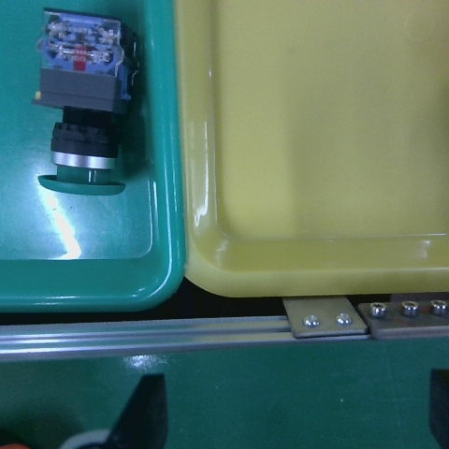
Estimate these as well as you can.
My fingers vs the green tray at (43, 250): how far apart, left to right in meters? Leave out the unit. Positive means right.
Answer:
-0.131
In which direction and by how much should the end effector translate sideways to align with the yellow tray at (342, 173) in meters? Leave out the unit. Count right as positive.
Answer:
0.032
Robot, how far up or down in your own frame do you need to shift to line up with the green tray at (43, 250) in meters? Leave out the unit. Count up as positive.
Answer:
0.035
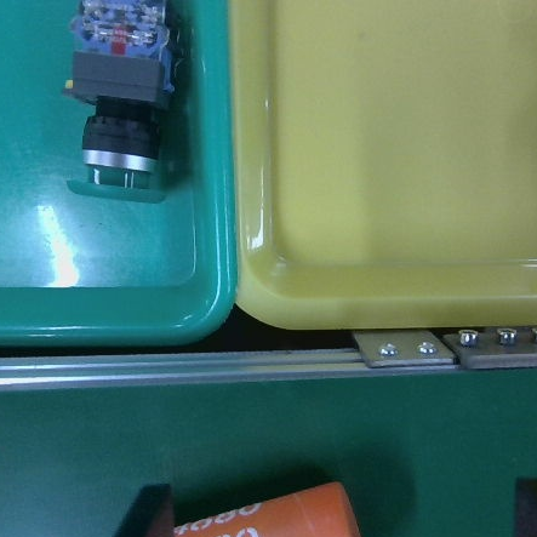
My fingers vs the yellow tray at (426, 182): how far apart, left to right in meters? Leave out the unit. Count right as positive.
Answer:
0.046
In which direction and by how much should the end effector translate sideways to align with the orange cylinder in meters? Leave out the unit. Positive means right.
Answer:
-0.011
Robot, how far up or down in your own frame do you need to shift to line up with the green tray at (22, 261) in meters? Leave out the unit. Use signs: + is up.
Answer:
0.060
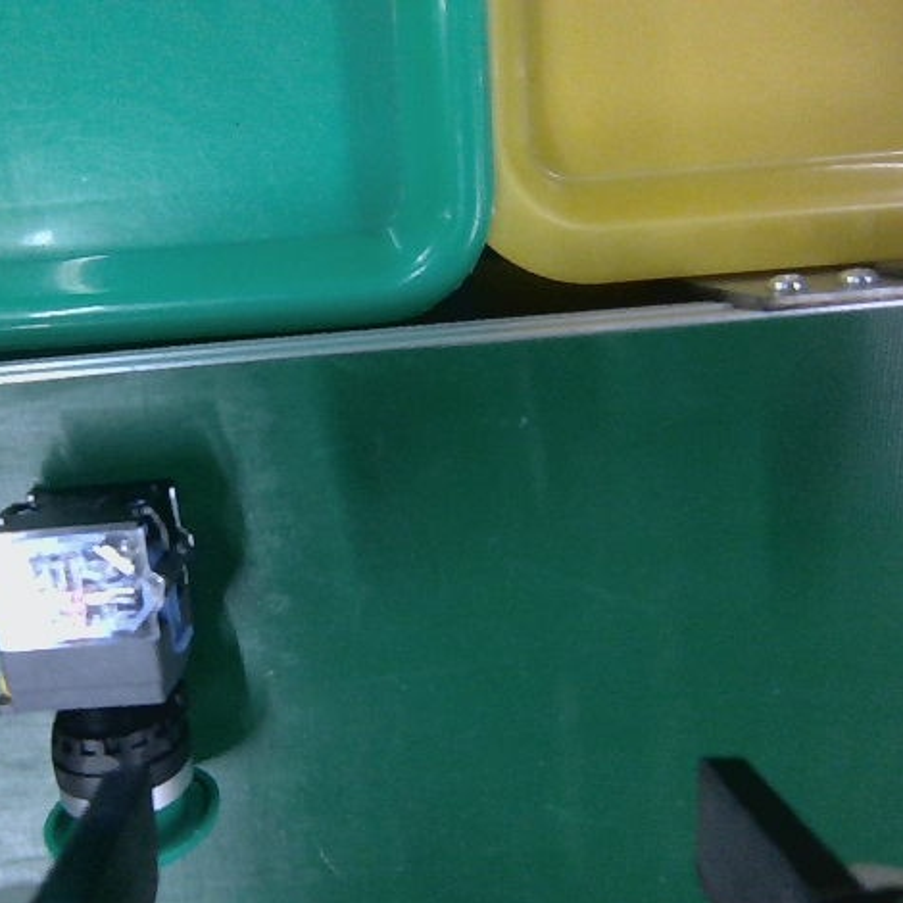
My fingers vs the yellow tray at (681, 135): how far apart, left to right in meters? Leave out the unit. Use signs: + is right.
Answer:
0.073
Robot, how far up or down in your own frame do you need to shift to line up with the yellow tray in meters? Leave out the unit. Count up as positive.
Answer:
0.134
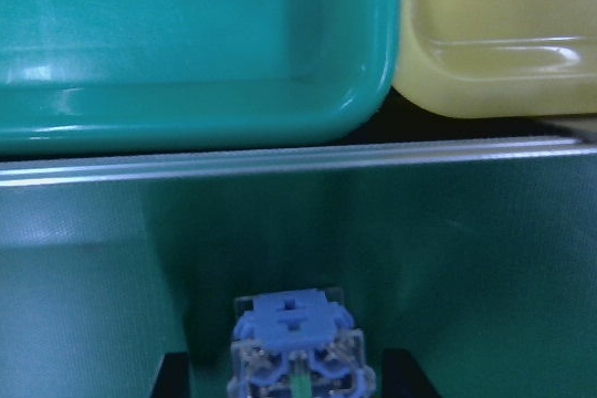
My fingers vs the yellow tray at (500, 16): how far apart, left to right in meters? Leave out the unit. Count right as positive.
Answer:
0.083
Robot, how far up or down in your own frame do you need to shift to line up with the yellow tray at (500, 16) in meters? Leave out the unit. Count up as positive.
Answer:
0.119
